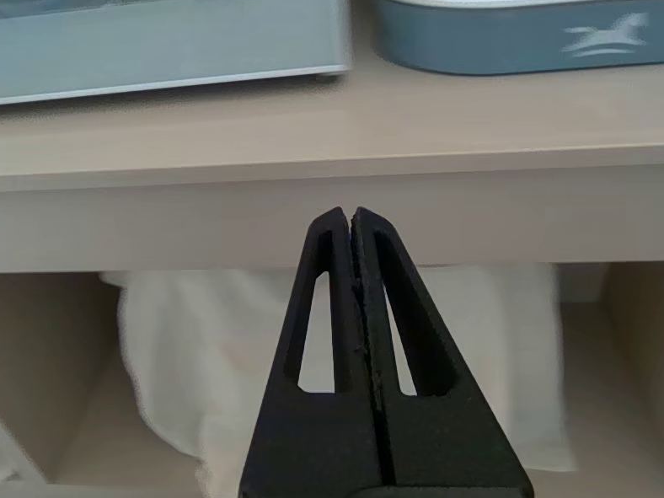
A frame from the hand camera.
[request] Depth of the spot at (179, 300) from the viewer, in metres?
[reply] 0.611 metres
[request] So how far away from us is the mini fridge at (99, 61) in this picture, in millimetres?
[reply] 433 millimetres
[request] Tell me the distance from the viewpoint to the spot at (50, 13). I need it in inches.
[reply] 16.1 inches
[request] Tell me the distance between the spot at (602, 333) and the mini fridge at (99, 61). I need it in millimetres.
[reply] 786 millimetres
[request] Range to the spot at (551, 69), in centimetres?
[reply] 44.6 centimetres
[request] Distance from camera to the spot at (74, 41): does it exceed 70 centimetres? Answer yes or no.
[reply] No
